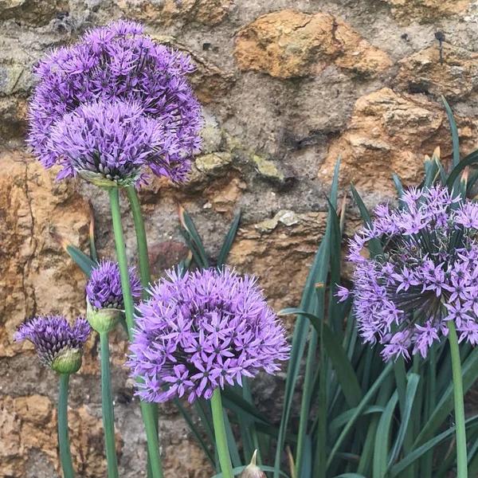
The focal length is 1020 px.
dist the purple allium flower at 118,81 to the green strap-shaped leaf at 300,339? I need it in inches.
8.6
Can you tell how far the purple allium flower at 118,81 is from the camera? I need it in inches.
22.0
Estimate the camera's range to the point at 180,168. I need it in inches.
23.1
is the green strap-shaped leaf at 300,339 closer than 20 inches to the camera
Return a boolean.
false
Which one is closer up, the point at 11,115 or the point at 238,318?
point at 238,318
How far back from the lens is the green flower stem at 123,260? I need it in inches.
20.6
Guess how far the point at 401,230 is from the lens. I need it in inches.
22.3
